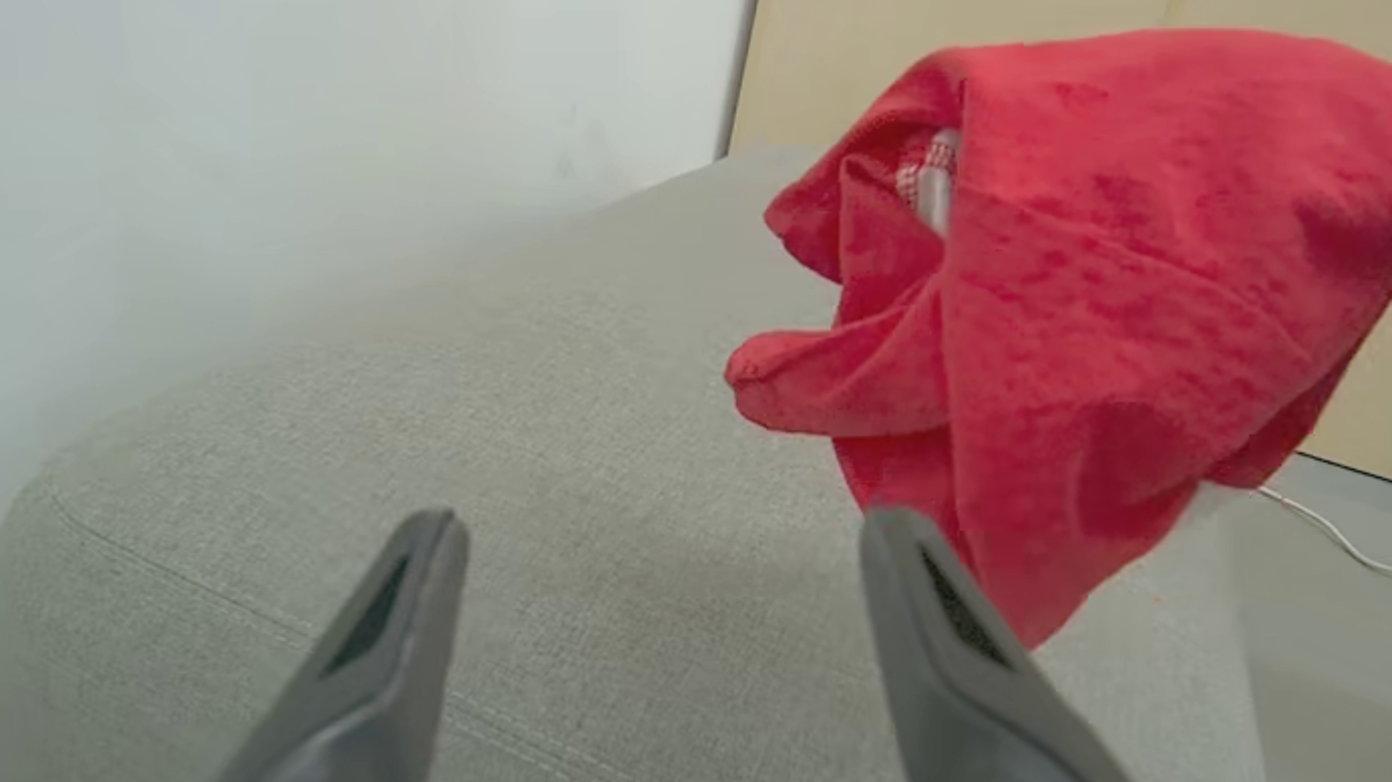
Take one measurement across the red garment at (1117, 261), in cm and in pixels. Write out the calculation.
Physical size ≈ 11.9 cm
Edges: (896, 84), (1314, 420)
Size in the image = √((1314 - 896)² + (420 - 84)²) = 536 px
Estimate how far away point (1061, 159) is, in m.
0.20
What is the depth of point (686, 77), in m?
1.46
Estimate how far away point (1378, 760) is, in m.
1.02
